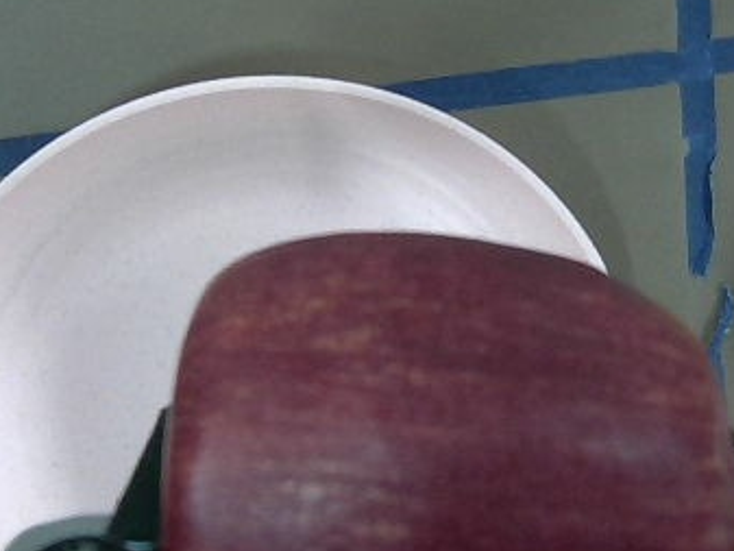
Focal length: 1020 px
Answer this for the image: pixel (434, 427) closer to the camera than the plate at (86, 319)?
yep
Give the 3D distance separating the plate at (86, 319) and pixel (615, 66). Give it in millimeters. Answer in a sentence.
Measured point to point, the plate at (86, 319) and pixel (615, 66) are 164 mm apart.
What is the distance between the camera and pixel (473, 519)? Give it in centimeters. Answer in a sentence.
The camera sees pixel (473, 519) at a depth of 10.8 cm.
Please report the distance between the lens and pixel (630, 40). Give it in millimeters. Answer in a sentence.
Measured from the camera, pixel (630, 40) is 283 mm away.
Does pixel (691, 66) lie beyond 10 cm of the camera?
yep
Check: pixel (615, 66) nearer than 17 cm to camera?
nope
